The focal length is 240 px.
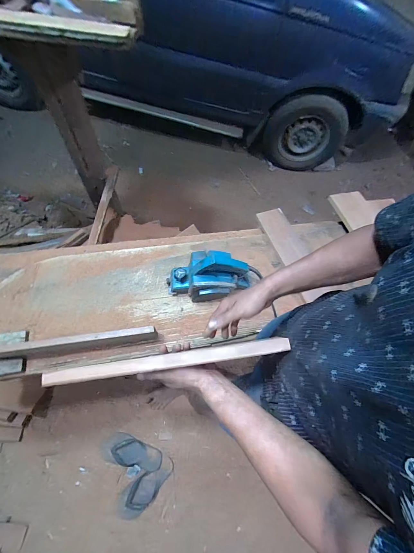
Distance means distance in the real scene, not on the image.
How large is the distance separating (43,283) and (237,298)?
0.690 meters

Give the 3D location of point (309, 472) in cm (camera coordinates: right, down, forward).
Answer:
(13.6, 26.1, 32.1)

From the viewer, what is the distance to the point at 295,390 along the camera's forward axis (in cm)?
39.0

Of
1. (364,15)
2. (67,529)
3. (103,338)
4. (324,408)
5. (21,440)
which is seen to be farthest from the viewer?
(364,15)

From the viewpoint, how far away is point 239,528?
1063mm

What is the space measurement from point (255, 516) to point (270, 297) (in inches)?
48.07

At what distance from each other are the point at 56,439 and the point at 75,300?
0.823m

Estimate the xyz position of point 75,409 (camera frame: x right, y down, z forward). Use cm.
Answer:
(-64.4, 65.1, 117.9)

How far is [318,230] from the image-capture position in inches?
38.04

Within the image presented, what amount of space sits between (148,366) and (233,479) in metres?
1.068

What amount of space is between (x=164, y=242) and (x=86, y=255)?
0.897 feet

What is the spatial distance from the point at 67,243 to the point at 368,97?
7.712 ft

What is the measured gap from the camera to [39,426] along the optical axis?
1.149 metres

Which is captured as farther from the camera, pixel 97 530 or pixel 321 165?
pixel 321 165

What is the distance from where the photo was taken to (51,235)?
4.818ft

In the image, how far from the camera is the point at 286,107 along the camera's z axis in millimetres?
1856

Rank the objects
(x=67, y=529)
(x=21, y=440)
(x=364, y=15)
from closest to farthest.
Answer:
(x=67, y=529), (x=21, y=440), (x=364, y=15)

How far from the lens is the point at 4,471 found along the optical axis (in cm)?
105.7

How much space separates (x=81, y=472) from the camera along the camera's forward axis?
107.9cm

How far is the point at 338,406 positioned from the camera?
0.281 m

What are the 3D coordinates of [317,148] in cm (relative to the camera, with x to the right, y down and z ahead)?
(98.2, -113.4, 214.0)

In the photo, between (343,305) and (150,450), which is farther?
(150,450)

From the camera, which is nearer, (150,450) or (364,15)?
(150,450)
